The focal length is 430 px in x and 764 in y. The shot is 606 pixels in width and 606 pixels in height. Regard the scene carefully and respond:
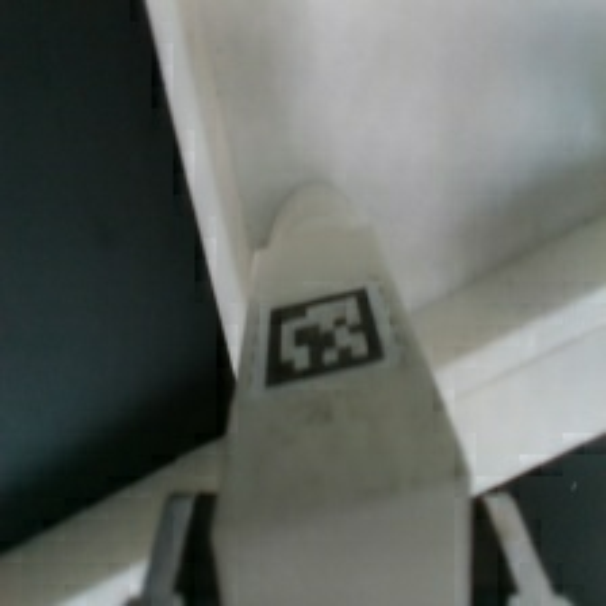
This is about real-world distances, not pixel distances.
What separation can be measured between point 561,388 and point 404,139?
6.3 cm

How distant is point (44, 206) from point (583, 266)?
0.560 ft

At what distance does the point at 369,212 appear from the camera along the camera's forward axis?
14.3 cm

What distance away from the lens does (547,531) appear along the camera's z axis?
0.171 metres

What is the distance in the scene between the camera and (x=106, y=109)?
135mm

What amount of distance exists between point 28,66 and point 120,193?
34mm

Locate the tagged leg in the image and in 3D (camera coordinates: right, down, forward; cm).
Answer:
[334, 407], at (0.4, 1.0, 6.7)

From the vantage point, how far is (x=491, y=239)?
145 mm

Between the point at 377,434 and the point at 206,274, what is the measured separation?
0.317 feet

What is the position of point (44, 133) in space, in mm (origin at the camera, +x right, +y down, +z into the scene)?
(-83, -29, 136)

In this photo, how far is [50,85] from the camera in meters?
0.133

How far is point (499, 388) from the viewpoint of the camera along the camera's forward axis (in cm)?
12.7

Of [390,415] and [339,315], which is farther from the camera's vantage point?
[339,315]

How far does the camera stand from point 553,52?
13.3 cm

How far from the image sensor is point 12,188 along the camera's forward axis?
0.139 meters

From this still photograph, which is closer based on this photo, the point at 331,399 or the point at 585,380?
the point at 331,399

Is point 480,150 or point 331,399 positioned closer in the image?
point 331,399

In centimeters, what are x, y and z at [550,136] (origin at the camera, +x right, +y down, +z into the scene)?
(7.8, -2.9, 13.8)
